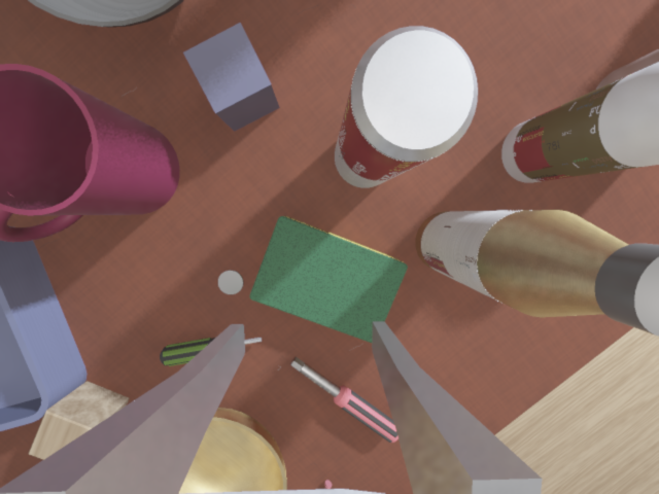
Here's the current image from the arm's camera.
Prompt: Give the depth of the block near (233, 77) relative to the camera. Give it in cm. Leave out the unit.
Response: 19.3

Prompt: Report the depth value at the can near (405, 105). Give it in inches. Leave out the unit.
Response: 4.4

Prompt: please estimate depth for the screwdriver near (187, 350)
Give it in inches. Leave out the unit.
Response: 9.5

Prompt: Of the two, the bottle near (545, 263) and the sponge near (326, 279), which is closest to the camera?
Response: bottle

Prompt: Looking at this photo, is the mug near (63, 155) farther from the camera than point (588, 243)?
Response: Yep

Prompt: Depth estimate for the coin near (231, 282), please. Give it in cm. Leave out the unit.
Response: 25.2

